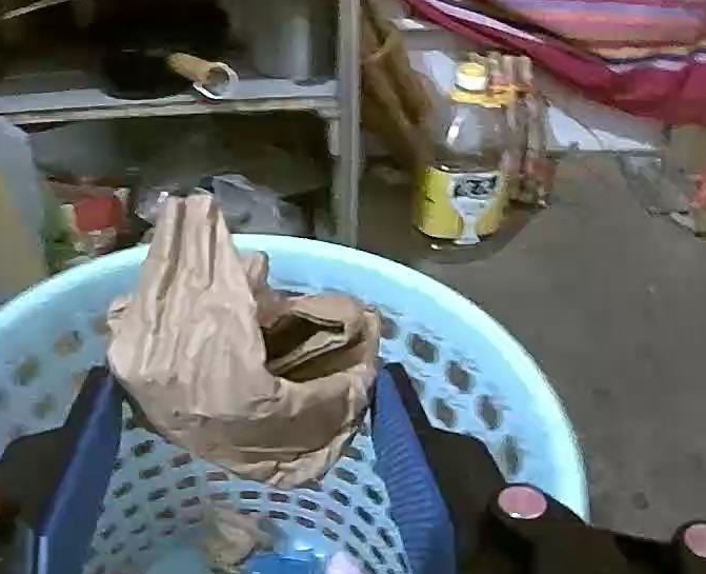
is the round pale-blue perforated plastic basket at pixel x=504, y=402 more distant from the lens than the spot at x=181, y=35 Nope.
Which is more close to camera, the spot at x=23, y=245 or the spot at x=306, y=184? The spot at x=23, y=245.
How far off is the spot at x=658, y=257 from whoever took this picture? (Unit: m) 1.162 meters.
